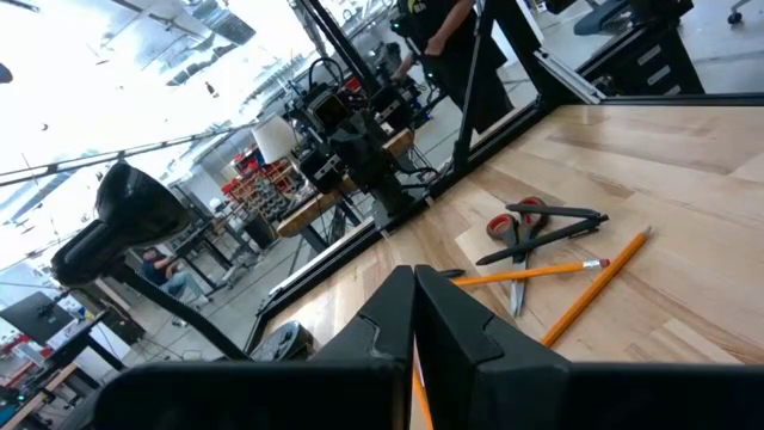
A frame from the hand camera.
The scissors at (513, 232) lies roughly 384 millimeters from the fingertips.
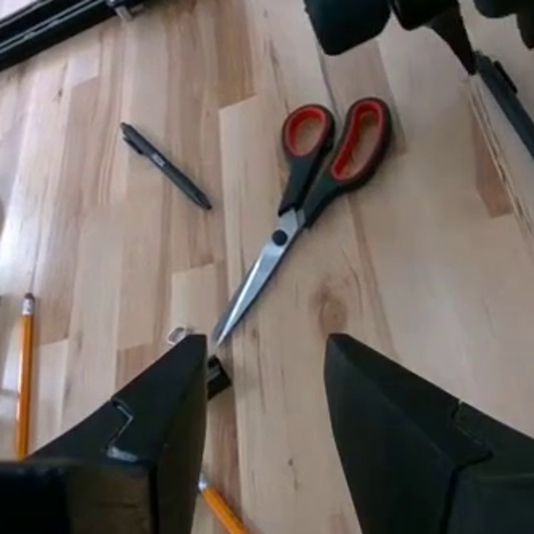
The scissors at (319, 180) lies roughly 258 millimeters from the fingertips.
